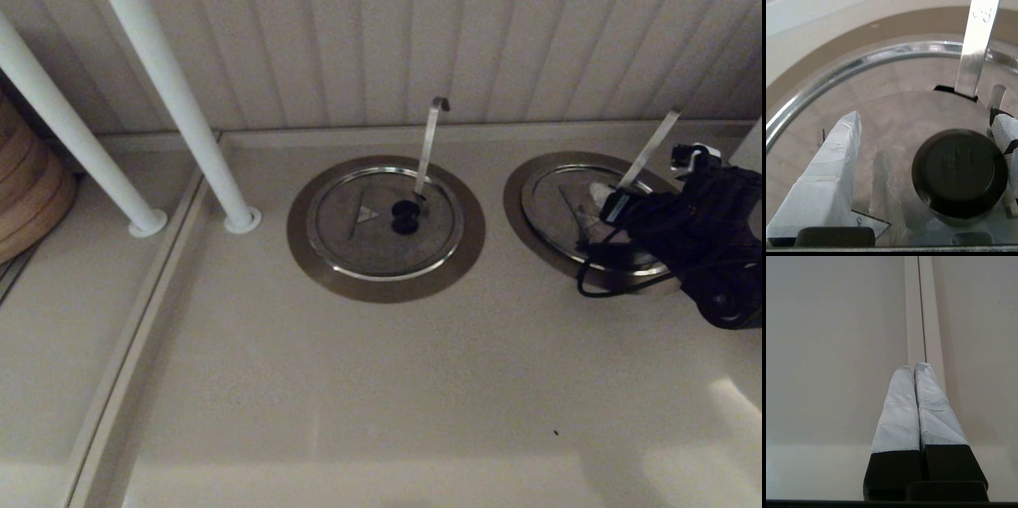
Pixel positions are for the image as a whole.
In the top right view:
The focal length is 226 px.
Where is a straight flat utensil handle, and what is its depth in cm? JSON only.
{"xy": [977, 46], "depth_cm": 13.6}
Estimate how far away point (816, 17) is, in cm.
23.4
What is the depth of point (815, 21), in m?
0.23
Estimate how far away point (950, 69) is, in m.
0.17
